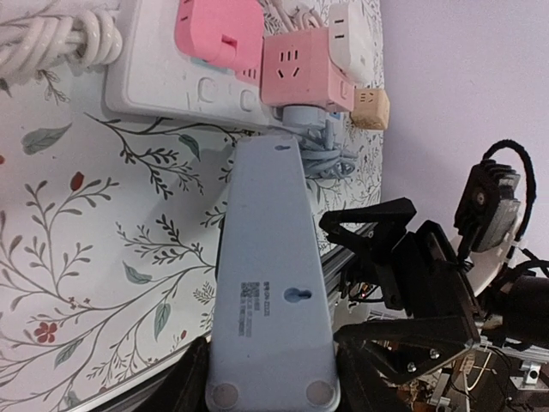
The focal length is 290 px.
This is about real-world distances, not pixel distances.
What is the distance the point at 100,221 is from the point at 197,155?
0.091 meters

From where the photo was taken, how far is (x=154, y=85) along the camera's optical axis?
0.147 m

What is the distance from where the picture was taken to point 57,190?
5.31 inches

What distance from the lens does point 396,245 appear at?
0.765ft

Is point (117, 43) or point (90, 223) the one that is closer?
point (117, 43)

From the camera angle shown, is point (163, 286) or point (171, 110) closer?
point (171, 110)

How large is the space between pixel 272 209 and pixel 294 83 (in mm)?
117

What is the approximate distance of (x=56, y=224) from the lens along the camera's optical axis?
5.36 inches

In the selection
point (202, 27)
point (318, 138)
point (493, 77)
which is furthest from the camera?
point (493, 77)

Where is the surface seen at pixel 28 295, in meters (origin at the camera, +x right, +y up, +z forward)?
(-0.140, -0.054, 0.122)

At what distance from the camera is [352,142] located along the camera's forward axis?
49.2cm

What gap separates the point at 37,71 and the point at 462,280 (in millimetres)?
294

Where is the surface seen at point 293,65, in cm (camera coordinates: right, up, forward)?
(1.6, 10.3, 20.4)

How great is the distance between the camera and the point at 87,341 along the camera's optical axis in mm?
154

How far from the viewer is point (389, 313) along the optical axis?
79.1 centimetres

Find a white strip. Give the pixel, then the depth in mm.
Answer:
(163,76), 151 mm

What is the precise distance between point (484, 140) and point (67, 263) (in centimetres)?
80.6

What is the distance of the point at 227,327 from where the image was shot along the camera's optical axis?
0.300ft
